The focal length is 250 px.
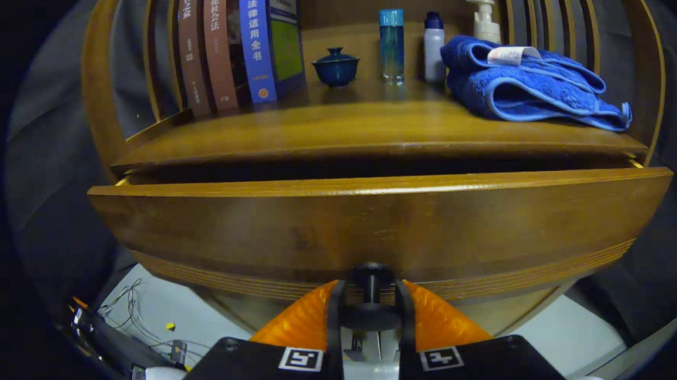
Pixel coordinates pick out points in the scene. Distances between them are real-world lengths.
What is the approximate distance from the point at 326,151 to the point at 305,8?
447 mm

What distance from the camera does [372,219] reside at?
11.8cm

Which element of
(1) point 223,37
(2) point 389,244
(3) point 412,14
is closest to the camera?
(2) point 389,244

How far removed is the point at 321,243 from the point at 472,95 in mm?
172

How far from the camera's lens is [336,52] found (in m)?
0.330

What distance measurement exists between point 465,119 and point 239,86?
0.315 metres

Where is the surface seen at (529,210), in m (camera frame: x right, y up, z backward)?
(0.098, -0.013, -0.103)

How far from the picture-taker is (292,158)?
0.154 m

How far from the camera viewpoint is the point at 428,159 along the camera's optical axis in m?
0.138

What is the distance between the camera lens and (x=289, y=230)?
0.130 metres

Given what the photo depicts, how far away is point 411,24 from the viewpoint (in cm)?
36.1

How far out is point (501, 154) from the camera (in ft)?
0.425

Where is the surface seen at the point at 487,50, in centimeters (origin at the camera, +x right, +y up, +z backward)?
(12.4, 14.1, -15.8)

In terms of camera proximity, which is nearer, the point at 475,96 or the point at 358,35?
the point at 475,96

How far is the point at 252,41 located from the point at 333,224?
0.324 meters

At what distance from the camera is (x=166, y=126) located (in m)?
0.289

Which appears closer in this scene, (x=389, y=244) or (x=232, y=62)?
(x=389, y=244)

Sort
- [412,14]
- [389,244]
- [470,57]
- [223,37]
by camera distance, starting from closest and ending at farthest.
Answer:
[389,244], [470,57], [223,37], [412,14]

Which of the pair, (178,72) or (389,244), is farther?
(178,72)

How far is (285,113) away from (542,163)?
22.6 cm

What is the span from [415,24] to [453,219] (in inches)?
17.94

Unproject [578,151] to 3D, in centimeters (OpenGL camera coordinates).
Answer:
(16.7, 3.1, -11.6)

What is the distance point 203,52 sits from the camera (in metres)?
0.280
